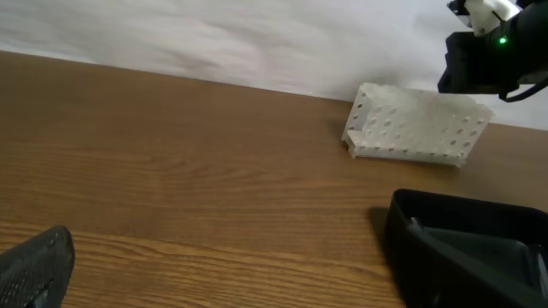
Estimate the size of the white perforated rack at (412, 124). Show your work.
Actual size ≈ 18.1 cm
Opposite edges: (349, 118), (480, 133)
Apparent size = √((480 - 349)² + (133 - 118)²) = 132 px
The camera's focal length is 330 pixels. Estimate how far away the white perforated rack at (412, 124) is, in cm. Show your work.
Distance = focal length · actual size / apparent size = 330 · 18.1 / 132 = 45.3 cm
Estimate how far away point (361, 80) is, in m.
0.629
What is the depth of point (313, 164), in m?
0.449
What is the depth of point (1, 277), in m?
0.071
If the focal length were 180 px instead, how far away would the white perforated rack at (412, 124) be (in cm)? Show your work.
Distance = focal length · actual size / apparent size = 180 · 18.1 / 132 = 24.7 cm
